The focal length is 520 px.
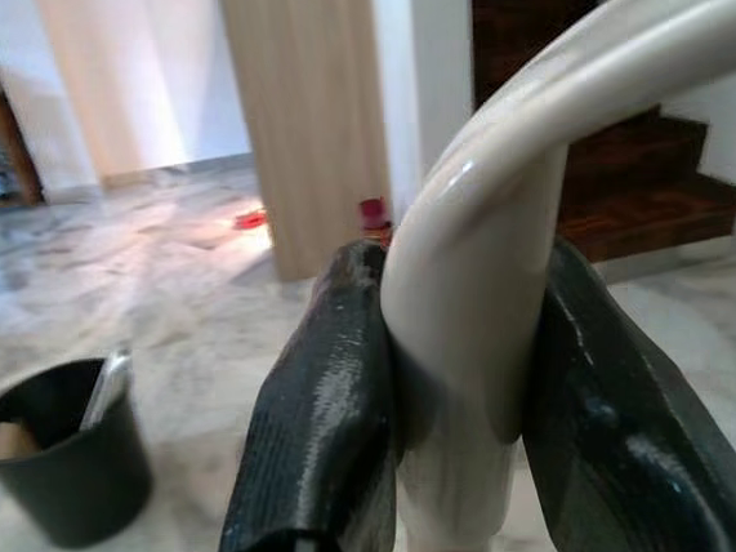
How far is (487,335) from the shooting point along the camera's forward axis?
6.3 cm

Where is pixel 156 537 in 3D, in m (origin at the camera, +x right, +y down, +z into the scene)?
(-0.380, 0.469, 0.957)

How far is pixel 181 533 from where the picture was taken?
95.8 cm

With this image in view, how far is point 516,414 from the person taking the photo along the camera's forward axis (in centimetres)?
7.4

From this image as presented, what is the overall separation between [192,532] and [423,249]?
106.1 centimetres

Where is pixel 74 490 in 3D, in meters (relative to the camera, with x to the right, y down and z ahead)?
(-0.492, 0.359, 0.891)

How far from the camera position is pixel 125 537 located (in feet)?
3.164

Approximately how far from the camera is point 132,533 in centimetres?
97.1

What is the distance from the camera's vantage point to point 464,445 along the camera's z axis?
0.252 feet

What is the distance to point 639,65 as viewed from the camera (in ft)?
0.241

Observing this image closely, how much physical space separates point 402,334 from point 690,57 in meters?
0.055

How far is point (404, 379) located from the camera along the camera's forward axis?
0.070m

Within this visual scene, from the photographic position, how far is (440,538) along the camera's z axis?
0.096 metres

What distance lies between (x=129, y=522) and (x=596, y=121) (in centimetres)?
112.5

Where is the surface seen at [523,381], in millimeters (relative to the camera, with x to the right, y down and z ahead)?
(21, 14, 70)

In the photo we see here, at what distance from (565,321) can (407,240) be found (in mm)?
22

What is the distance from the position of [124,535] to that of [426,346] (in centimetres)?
110.9
